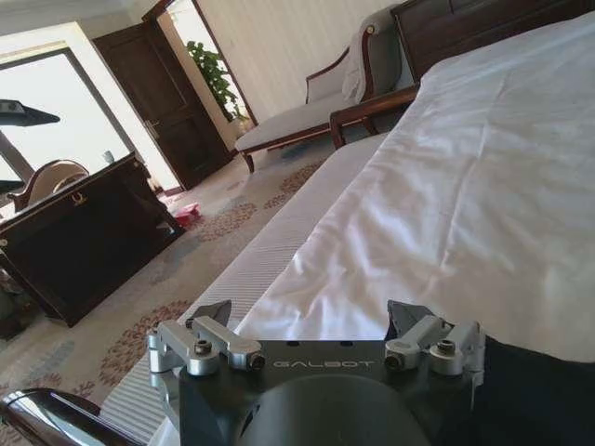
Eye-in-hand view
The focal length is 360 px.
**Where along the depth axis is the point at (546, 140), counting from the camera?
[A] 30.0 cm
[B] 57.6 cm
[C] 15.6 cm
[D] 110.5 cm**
B

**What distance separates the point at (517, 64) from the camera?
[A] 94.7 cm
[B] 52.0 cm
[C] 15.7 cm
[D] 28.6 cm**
A

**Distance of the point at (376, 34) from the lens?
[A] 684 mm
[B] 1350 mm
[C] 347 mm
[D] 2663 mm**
D

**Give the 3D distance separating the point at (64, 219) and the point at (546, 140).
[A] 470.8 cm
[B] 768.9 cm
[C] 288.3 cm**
C

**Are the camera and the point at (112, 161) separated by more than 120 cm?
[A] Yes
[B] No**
A

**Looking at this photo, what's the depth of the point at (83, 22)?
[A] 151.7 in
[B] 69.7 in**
A

